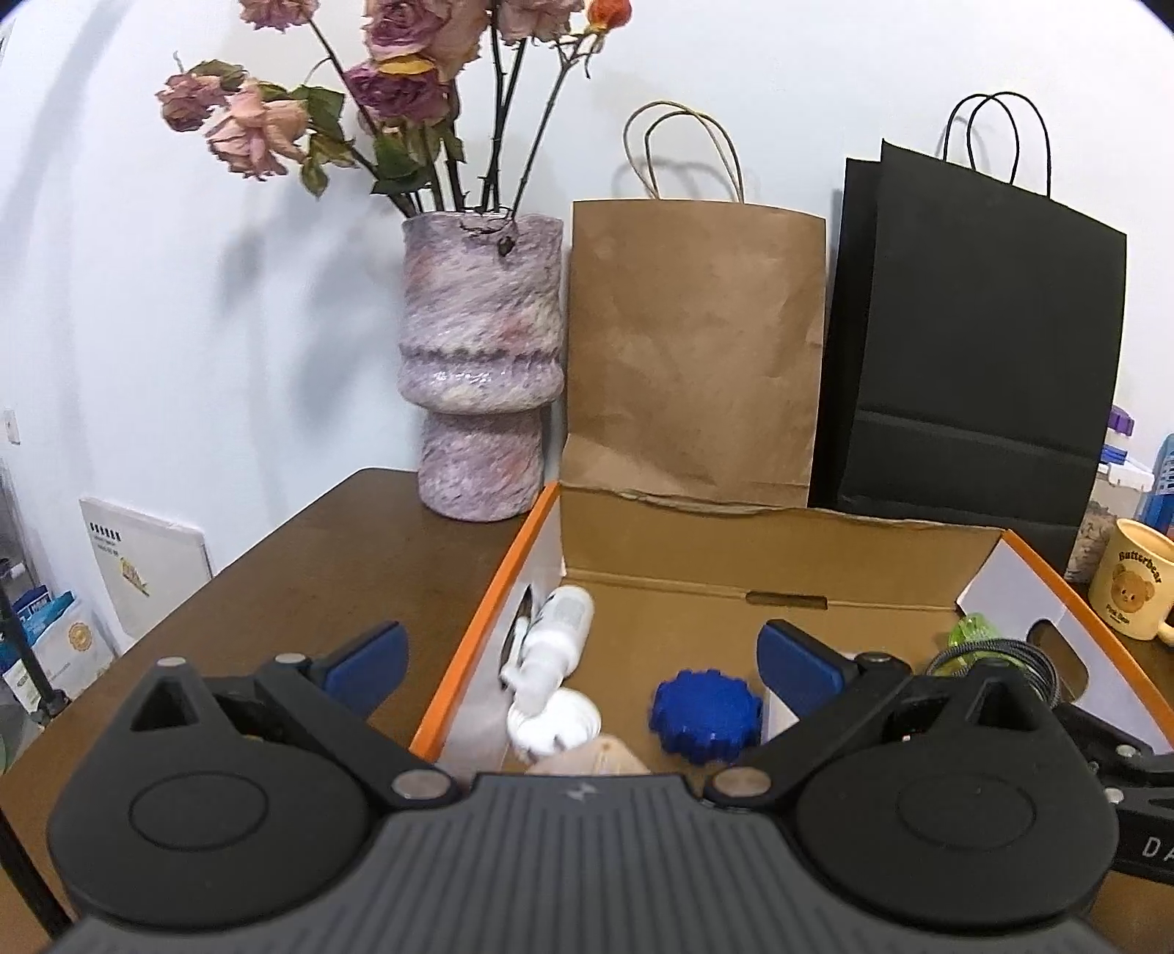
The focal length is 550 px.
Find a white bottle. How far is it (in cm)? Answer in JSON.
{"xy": [552, 647], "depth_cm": 24.8}
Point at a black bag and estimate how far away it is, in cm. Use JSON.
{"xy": [972, 346], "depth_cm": 31.3}
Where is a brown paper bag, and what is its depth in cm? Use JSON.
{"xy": [695, 306], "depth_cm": 39.3}
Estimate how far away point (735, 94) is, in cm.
36.7
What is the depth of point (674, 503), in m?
0.335
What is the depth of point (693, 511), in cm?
33.6
